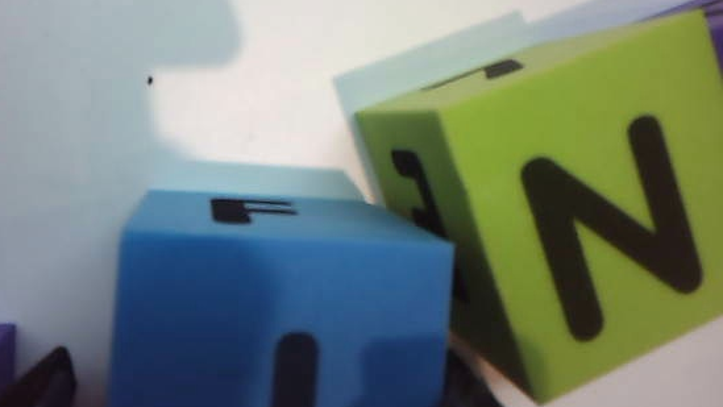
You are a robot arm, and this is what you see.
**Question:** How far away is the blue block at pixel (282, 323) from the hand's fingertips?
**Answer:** From the end effector fingertips to the blue block at pixel (282, 323) it is 1.3 centimeters.

